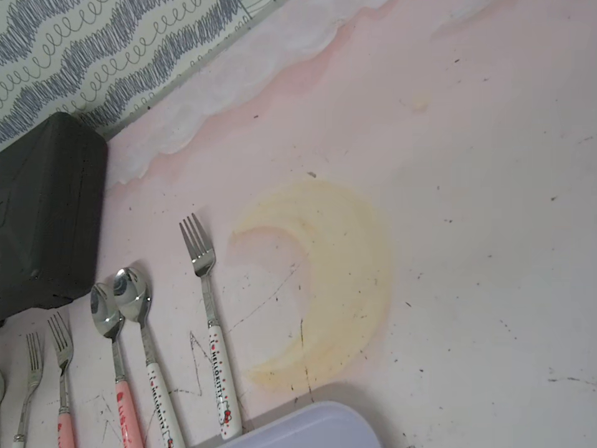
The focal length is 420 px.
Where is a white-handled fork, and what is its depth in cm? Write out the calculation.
Pixel: (194, 234)
Endpoints: (192, 214), (235, 435)
Span in the image = √((235 - 192)² + (435 - 214)²) = 225 px
Physical span ≈ 18.9 cm
Depth = focal length × physical span / span in the image = 420 × 18.9 / 225 = 35.3 cm
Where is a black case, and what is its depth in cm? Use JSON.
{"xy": [15, 248], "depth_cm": 40.1}
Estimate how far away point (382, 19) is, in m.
0.346
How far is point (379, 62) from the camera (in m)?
0.333
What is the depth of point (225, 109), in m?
0.414
